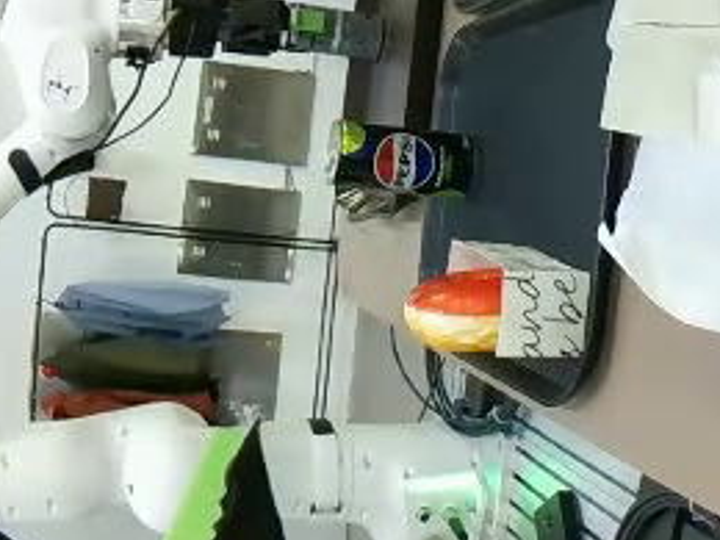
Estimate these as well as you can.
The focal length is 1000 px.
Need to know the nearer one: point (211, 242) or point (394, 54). point (394, 54)
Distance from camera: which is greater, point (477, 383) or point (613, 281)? point (477, 383)
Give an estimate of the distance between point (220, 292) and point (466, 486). approximately 217.5 centimeters
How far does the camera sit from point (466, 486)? approximately 108.6 centimeters
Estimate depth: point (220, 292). approximately 318.1 centimeters
